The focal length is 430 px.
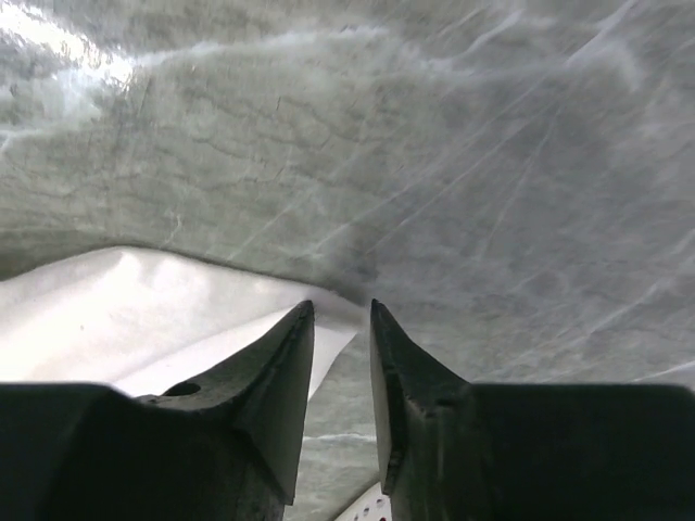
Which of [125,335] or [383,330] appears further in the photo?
[125,335]

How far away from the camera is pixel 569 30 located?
107mm

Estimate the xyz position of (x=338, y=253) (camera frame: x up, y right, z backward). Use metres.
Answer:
(0.002, -0.006, -0.145)

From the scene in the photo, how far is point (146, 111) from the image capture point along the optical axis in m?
0.11

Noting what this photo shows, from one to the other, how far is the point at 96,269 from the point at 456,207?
0.12 metres

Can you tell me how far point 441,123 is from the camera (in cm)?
12.0

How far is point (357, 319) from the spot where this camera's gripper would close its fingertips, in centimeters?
1.7

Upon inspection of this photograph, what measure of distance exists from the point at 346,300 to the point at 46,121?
0.10 m

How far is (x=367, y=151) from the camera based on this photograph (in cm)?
12.3

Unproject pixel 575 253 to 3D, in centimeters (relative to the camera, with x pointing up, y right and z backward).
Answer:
(0.2, 7.9, -15.4)

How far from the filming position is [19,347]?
0.518ft

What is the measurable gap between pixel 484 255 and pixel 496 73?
0.06 meters

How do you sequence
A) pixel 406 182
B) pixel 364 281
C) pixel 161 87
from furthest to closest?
1. pixel 364 281
2. pixel 406 182
3. pixel 161 87

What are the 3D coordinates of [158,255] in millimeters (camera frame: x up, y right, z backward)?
(1, -65, -139)

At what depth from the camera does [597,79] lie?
0.12 metres

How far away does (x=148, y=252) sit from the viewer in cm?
13.8

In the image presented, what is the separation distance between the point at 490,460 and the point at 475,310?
0.14 meters

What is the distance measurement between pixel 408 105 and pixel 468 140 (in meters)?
0.02

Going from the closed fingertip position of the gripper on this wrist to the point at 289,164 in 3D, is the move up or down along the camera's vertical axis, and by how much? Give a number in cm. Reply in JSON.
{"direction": "up", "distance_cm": 4.6}

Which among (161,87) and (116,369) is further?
(116,369)

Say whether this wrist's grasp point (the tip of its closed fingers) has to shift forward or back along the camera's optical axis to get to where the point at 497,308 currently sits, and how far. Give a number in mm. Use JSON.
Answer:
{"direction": "forward", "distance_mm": 19}

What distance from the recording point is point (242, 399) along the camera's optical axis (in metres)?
0.07

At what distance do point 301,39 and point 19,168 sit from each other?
0.09 meters

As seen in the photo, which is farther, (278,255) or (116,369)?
(116,369)

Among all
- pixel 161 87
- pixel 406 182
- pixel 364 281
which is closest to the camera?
pixel 161 87

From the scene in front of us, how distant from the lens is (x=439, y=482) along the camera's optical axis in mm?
45

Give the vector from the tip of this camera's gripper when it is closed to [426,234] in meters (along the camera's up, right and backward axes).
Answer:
(0.026, 0.029, 0.006)
